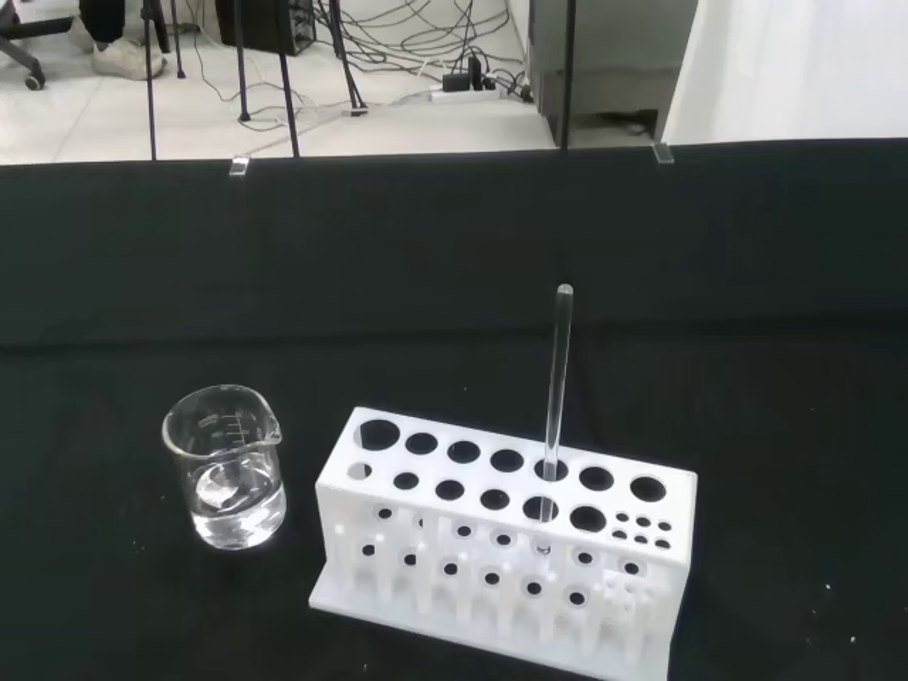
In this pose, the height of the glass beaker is 4 inches.
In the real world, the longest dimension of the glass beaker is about 4 inches.
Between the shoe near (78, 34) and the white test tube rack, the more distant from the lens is the shoe.
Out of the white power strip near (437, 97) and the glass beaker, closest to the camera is the glass beaker.
